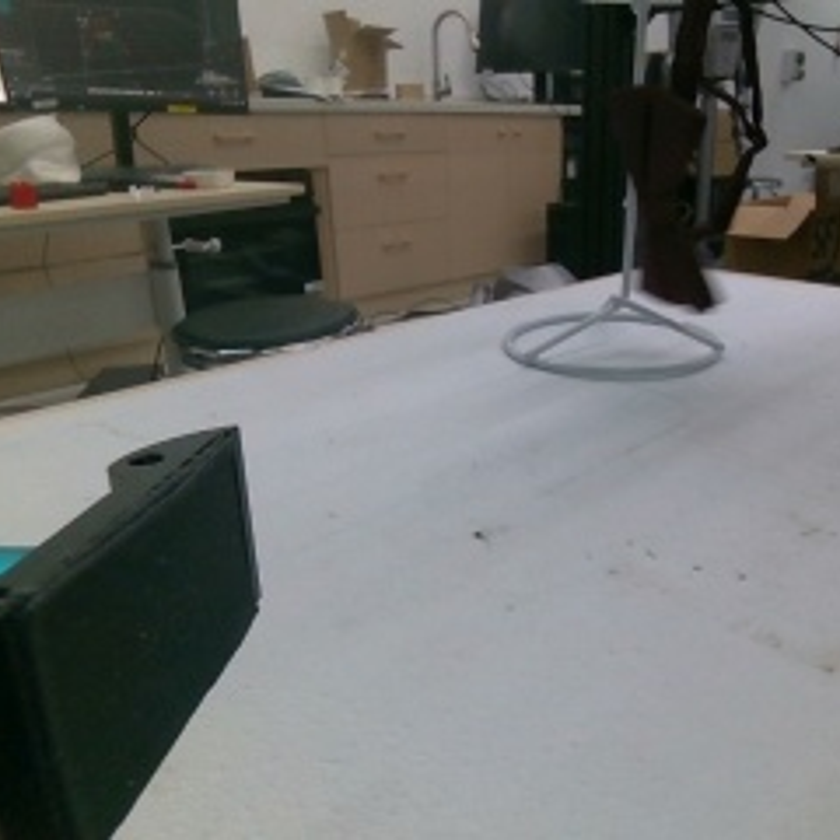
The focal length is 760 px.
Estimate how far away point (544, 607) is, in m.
0.23
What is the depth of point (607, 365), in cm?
44.9
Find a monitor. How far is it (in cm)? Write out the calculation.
Position in the image: (99, 54)
Edge pixels: (1, 56), (243, 56)
Apparent size = 243 - 1 = 242 px
Real size: about 51.9 cm
Distance = focal length * real size / apparent size = 760 * 51.9 / 242 = 163.0 cm
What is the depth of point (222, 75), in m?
1.83
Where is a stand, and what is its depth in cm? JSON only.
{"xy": [617, 309], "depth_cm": 54.2}
